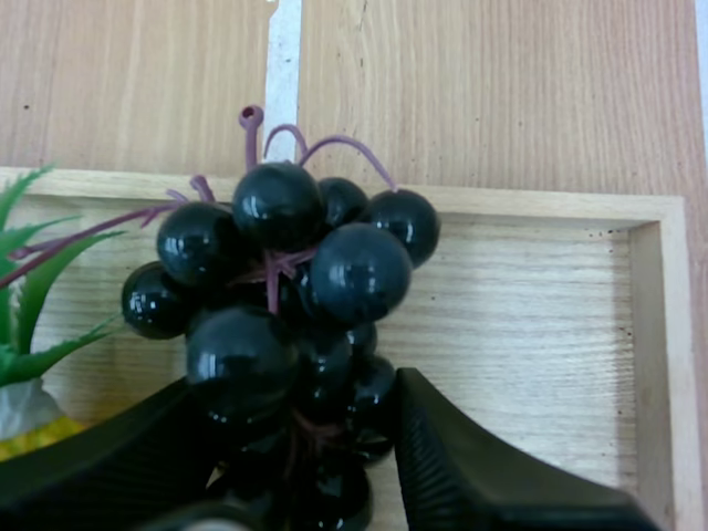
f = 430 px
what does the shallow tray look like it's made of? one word wood
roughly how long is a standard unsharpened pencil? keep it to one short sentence a standard new pencil is about 19 cm long, or roughly 7.5 inches.
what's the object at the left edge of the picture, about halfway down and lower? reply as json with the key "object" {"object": "green leafy plant, probably artificial"}
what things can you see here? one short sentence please there's a bunch of dark grapes between black gripper fingers, a wooden tray, part of a green leafy plant with something yellow below it, and a wood-look surface.
What is the Euclidean distance between the wooden tray @ (530, 321) and the spot at pixel (679, 491)? A rough figure will do. 6 cm
How far does the spot at pixel (679, 491) lie from the point of view of this shot? A rough figure will do. 12 cm
the spot at pixel (361, 444) vs the wooden tray @ (530, 321), which is further away The wooden tray @ (530, 321)
